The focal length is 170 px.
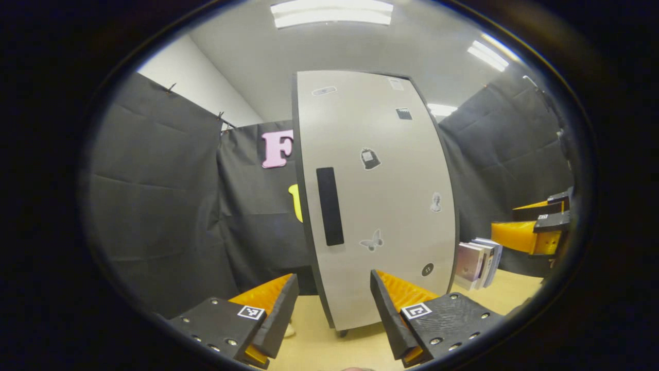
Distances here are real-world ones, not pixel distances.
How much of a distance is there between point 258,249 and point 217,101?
6.543 ft

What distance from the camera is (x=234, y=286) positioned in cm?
73.7

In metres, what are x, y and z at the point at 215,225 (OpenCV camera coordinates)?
(-0.696, 0.262, 0.815)

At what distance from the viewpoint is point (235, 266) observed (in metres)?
0.80

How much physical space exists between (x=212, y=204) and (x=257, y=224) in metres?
0.32

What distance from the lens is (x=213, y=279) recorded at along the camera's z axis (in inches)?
23.76

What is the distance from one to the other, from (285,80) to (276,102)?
21.61 inches

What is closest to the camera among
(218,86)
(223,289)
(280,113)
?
(223,289)

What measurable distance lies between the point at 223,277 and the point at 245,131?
1.20m

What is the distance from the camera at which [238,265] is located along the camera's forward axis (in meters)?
0.81

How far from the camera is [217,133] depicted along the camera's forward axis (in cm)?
100.0

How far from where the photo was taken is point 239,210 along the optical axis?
90.9 cm

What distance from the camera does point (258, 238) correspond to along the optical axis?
882mm

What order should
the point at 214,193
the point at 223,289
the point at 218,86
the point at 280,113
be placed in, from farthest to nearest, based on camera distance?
the point at 280,113
the point at 218,86
the point at 214,193
the point at 223,289

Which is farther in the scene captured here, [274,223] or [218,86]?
[218,86]

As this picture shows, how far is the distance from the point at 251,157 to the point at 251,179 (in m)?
0.19

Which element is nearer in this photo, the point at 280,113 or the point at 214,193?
the point at 214,193

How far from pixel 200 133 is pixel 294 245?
106.0 centimetres

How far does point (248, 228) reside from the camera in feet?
2.91

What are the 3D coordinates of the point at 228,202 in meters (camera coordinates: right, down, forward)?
(-0.643, 0.101, 0.913)

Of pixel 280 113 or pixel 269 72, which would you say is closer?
pixel 269 72

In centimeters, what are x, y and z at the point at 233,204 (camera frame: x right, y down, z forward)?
(-60.1, 11.4, 91.4)

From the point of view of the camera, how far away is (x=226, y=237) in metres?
0.84
